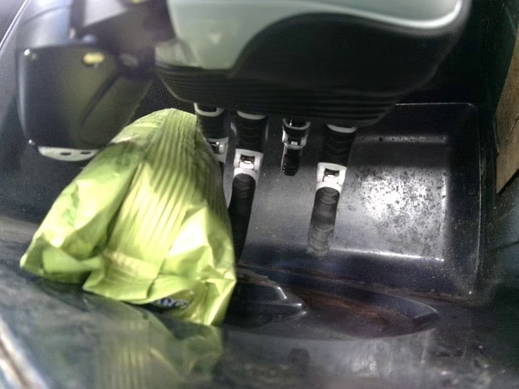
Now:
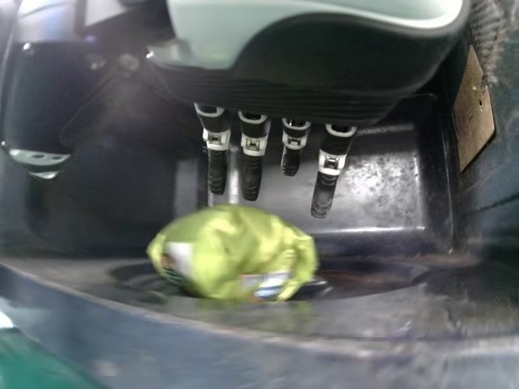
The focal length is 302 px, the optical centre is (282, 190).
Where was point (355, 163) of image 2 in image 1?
[375, 174]
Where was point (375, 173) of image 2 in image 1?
[396, 189]
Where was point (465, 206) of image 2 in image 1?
[497, 237]
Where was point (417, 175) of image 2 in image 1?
[444, 197]
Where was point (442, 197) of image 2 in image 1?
[470, 226]
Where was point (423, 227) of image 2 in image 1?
[443, 259]
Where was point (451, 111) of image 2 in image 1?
[492, 120]
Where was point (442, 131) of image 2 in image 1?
[479, 148]
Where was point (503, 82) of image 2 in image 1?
out of view
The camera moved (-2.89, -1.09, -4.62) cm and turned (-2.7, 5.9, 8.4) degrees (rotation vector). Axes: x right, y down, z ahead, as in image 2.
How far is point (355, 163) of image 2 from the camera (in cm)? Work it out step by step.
In image 1: (375, 174)
Lens distortion: small
Without the rotation = (375, 174) rotated by (2.7, -5.9, -8.4) degrees = (338, 149)
Shift in x = 338 - 355 = -17 px
Pixels from centre = 338 - 282 = 56 px
Depth = (focal length * move right - pixels from centre * move ahead) / shift = (302 * (-2.89) - 56 * (-4.62)) / (-17) = (-872.78 - (-258.72)) / (-17) = -614.06 / (-17) = 36.1 cm
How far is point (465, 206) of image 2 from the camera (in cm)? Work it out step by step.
In image 1: (497, 237)
Lens distortion: too large to triangulate
Estimated depth ~ 23.7 cm
